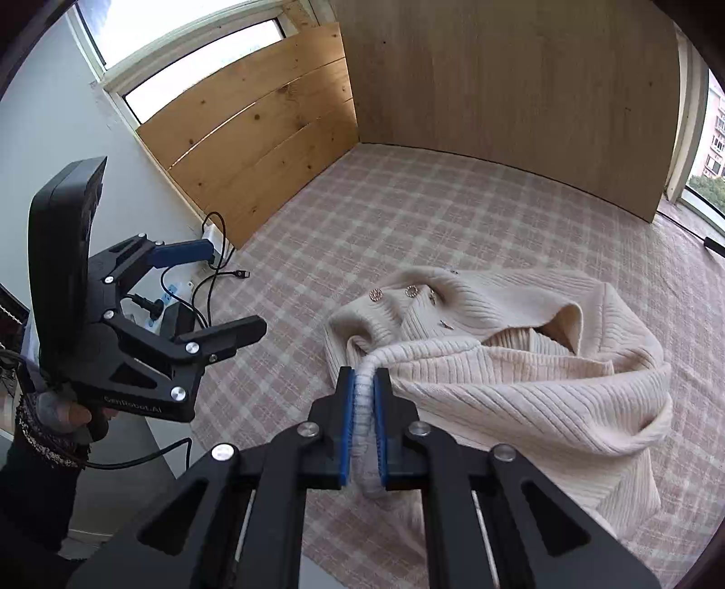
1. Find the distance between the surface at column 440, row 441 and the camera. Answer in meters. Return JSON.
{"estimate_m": 0.065}
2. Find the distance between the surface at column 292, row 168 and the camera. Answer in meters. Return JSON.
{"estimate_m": 0.441}
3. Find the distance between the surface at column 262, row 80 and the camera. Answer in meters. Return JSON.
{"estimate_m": 0.338}
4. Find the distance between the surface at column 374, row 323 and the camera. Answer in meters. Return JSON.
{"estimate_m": 0.222}
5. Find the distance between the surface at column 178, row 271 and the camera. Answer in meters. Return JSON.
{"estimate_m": 0.409}
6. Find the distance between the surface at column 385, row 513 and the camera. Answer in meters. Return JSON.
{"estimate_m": 0.180}
